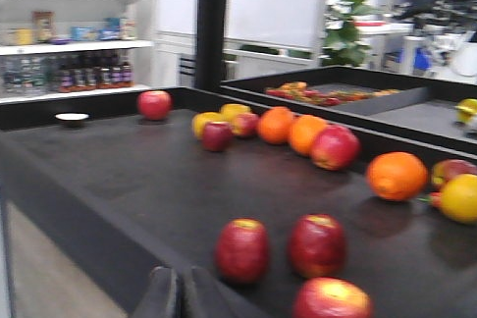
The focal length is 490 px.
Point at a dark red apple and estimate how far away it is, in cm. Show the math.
Pixel: (154, 102)
Opposite edges: (137, 105), (171, 105)
Size in pixels = 171 - 137 = 34 px
True size ≈ 9.8 cm
Depth = focal length × true size / size in pixels = 490 × 9.8 / 34 = 141.2 cm
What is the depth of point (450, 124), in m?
1.431
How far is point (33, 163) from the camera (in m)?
0.851
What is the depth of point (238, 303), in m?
0.471
